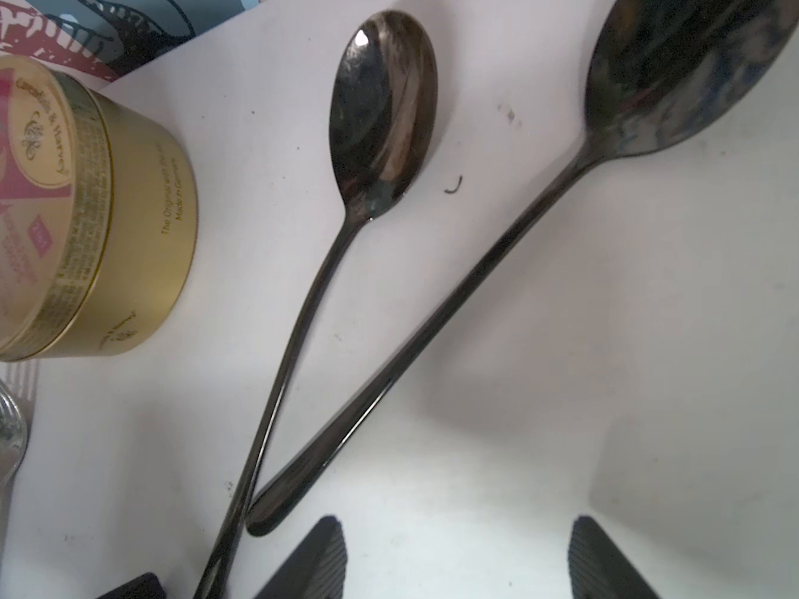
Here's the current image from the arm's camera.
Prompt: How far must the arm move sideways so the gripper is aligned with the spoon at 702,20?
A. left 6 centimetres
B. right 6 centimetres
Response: B.

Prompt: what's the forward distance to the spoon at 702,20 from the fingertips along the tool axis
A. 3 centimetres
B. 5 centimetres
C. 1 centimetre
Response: B.

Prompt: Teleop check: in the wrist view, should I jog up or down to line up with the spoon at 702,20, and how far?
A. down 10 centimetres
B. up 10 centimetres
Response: B.

